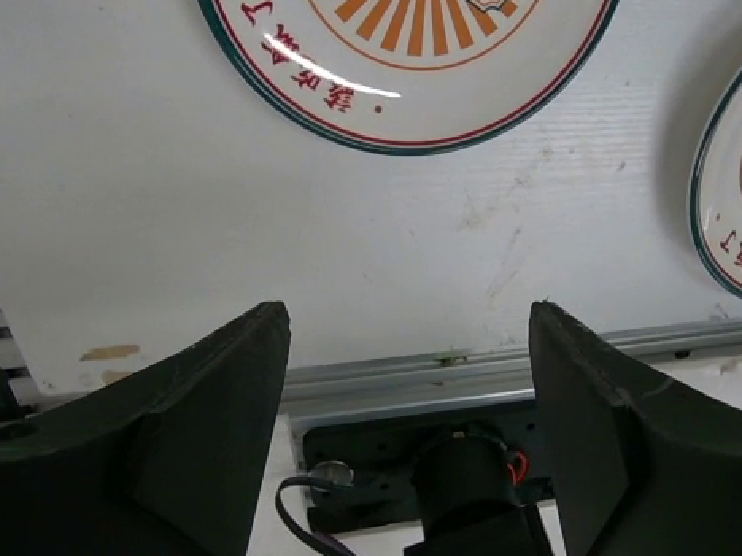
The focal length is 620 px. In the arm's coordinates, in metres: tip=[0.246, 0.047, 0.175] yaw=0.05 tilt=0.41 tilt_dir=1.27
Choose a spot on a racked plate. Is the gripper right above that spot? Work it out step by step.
Racked plate: pixel (409, 3)
Going straight down, the gripper lands at: (365, 116)
Gap right in the image ≈ 0.021 m
Gap up in the image ≈ 0.048 m
Image right, in the arm's axes = (cos(yaw), sin(yaw)) = (cos(0.05), sin(0.05)) = (0.999, 0.050)
Image up, in the arm's axes = (-sin(yaw), cos(yaw)) = (-0.050, 0.999)
Move = gap right × image right + gap up × image up = 0.021 × (0.999, 0.050) + 0.048 × (-0.050, 0.999) = (0.019, 0.049) m
New position = tip + move = (0.246, 0.047) + (0.019, 0.049) = (0.265, 0.096) m
Length of the move = √(0.019² + 0.049²) = 0.053 m
Lined up (within 0.02 m)? 0.053 ≥ 0.02, so no
